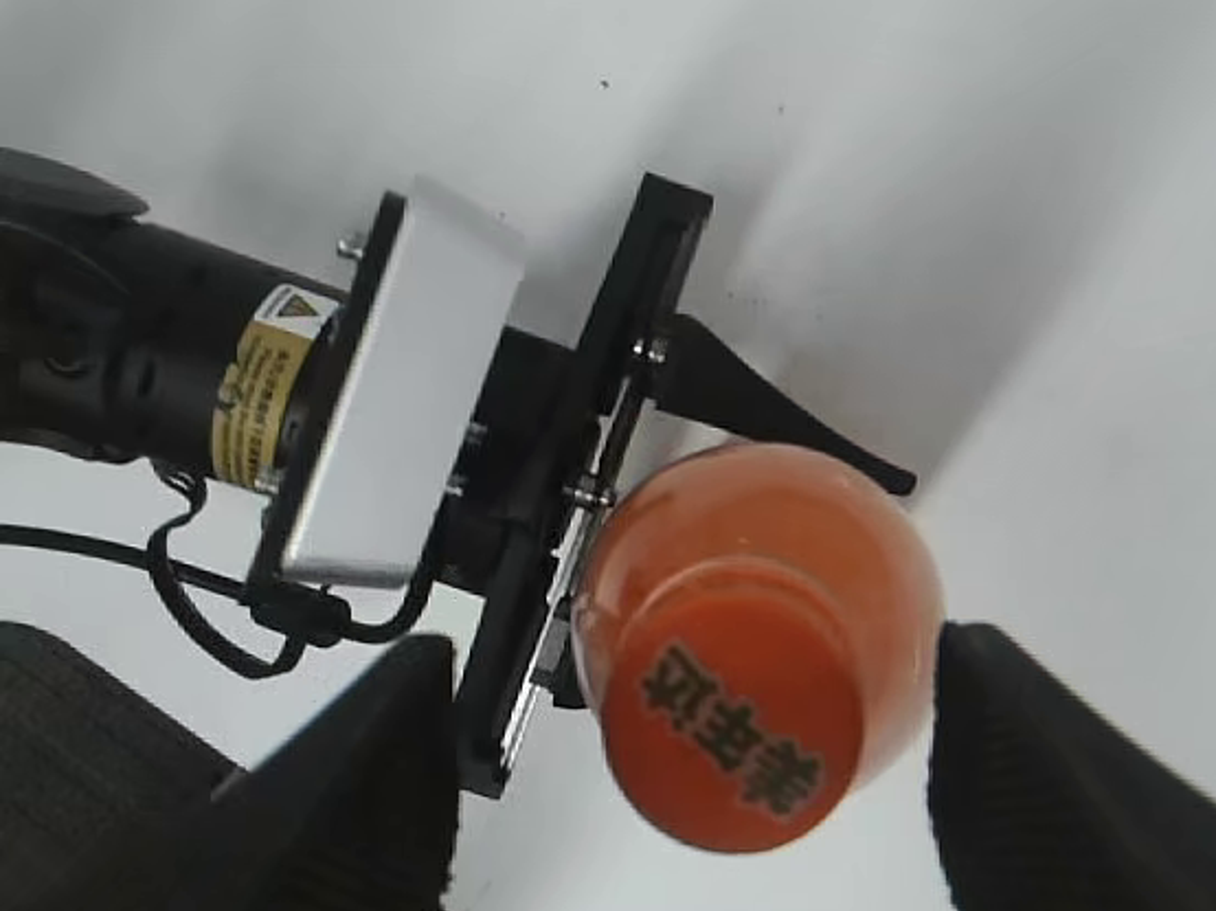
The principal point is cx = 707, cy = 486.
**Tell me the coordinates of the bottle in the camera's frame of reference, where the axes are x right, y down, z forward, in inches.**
(0.2, 0.6, 4.6)

